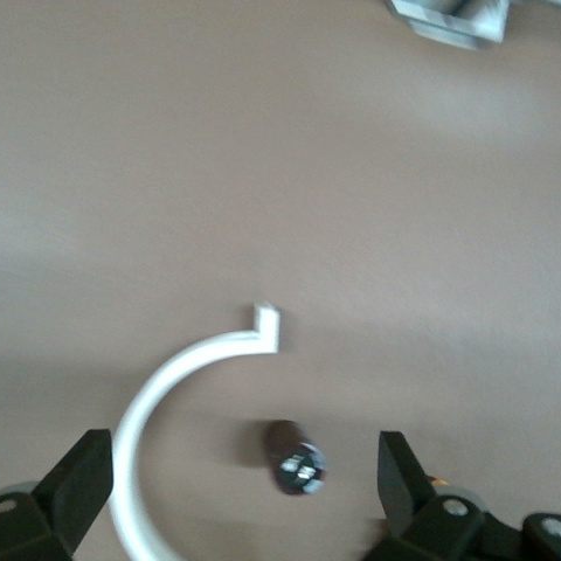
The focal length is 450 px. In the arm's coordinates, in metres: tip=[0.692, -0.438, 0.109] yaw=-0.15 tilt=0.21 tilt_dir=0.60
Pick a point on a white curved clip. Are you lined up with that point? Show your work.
White curved clip: at (165, 386)
Where the gripper would land: (228, 398)
Offset right in the image ≈ -0.037 m
Offset up in the image ≈ 0.012 m
Image right, in the arm's axes = (cos(yaw), sin(yaw)) = (cos(-0.15), sin(-0.15)) = (0.989, -0.149)
Image up, in the arm's axes = (-sin(yaw), cos(yaw)) = (0.149, 0.989)
Move = offset right × image right + offset up × image up = -0.037 × (0.989, -0.149) + 0.012 × (0.149, 0.989) = (-0.035, 0.017) m
New position = tip + move = (0.692, -0.438) + (-0.035, 0.017) = (0.657, -0.421) m
Length of the move = √((-0.035)² + 0.017²) = 0.039 m
Lined up (within 0.02 m)? 0.039 ≥ 0.02, so no
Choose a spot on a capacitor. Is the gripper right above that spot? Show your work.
Capacitor: at (293, 458)
Where the gripper would land: (228, 398)
Offset right in the image ≈ 0.031 m
Offset up in the image ≈ -0.025 m
Image right, in the arm's axes = (cos(yaw), sin(yaw)) = (cos(-0.15), sin(-0.15)) = (0.989, -0.149)
Image up, in the arm's axes = (-sin(yaw), cos(yaw)) = (0.149, 0.989)
Move = offset right × image right + offset up × image up = 0.031 × (0.989, -0.149) + (-0.025) × (0.149, 0.989) = (0.027, -0.029) m
New position = tip + move = (0.692, -0.438) + (0.027, -0.029) = (0.719, -0.467) m
Length of the move = √(0.027² + (-0.029)²) = 0.040 m
Lined up (within 0.02 m)? 0.040 ≥ 0.02, so no
